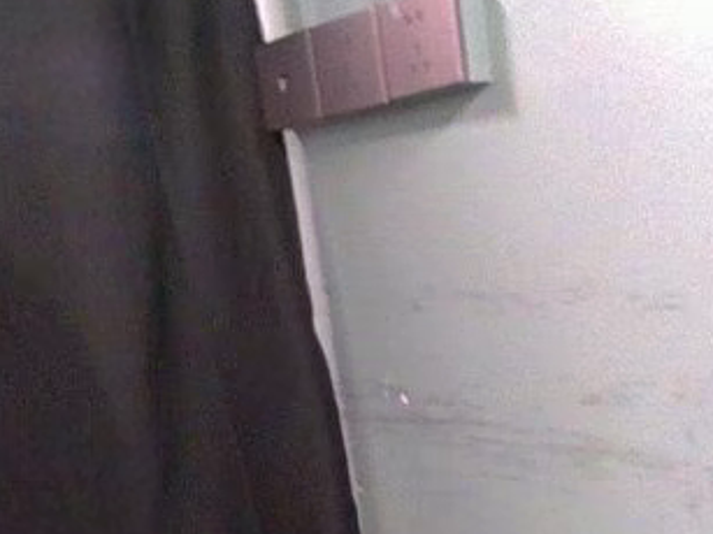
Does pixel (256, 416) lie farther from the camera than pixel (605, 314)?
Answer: yep
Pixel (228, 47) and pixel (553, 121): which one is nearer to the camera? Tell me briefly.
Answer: Pixel (553, 121) sits closer.
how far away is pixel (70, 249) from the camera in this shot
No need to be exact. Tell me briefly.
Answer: That's 931 millimetres.
